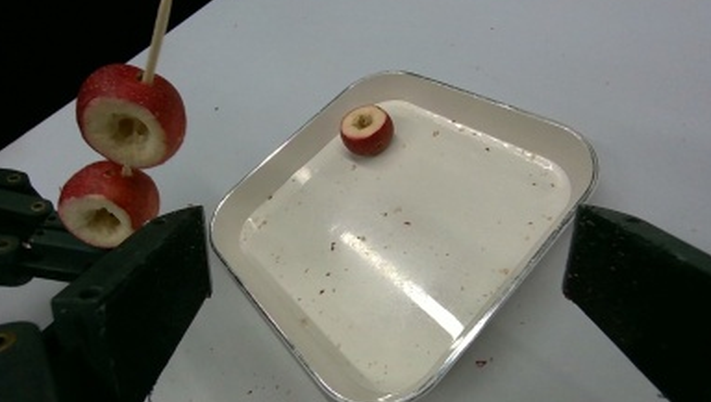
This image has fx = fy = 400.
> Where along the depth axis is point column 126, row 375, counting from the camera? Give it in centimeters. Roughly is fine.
approximately 6 cm
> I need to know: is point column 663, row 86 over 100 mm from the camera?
yes
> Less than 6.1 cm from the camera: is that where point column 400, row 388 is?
no
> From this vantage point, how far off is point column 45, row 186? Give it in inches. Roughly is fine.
approximately 14 in
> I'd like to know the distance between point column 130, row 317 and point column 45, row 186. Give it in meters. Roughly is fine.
approximately 0.37 m
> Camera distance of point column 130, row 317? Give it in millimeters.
approximately 63 mm
